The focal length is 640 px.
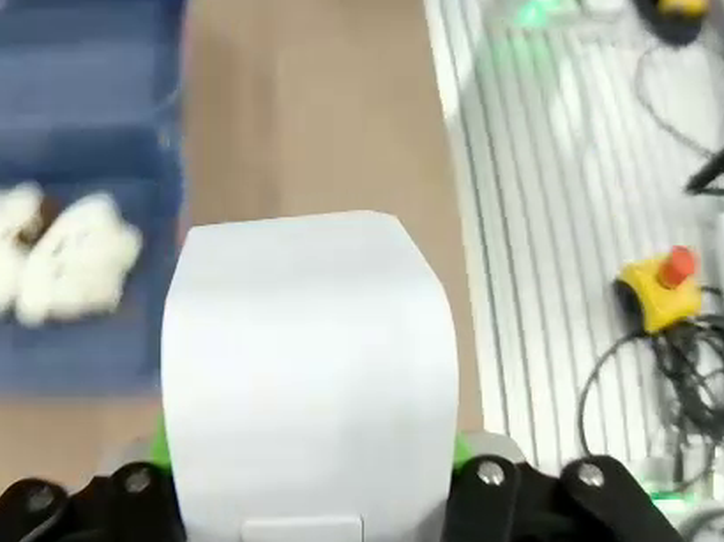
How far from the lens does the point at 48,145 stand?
0.46 meters

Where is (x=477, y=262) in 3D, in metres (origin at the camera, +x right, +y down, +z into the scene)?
(0.133, -0.009, 0.730)

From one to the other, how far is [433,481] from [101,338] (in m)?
0.43

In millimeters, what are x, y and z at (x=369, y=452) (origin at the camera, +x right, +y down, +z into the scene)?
(2, 30, 102)

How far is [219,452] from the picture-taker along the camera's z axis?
0.326 ft

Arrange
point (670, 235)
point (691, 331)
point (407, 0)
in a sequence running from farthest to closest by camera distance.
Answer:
1. point (670, 235)
2. point (691, 331)
3. point (407, 0)

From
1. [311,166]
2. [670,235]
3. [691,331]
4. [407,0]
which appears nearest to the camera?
[311,166]

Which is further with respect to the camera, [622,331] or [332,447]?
[622,331]

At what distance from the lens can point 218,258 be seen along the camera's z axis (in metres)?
0.11

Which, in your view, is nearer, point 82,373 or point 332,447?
point 332,447

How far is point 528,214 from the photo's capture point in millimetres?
761

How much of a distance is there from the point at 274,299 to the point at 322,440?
0.02 m

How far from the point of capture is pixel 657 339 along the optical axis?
725mm

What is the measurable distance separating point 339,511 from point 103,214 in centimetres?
41.6

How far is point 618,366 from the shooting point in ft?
2.34

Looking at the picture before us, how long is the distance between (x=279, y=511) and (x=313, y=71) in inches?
21.48

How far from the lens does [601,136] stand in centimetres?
81.7

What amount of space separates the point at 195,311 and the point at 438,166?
504 mm

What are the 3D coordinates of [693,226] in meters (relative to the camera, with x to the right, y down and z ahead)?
(0.453, -0.053, 0.794)

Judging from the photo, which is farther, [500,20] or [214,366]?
[500,20]

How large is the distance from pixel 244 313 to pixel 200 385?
1.3 centimetres

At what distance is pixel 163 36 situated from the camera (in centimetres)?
57.7

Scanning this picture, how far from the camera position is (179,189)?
1.475 feet
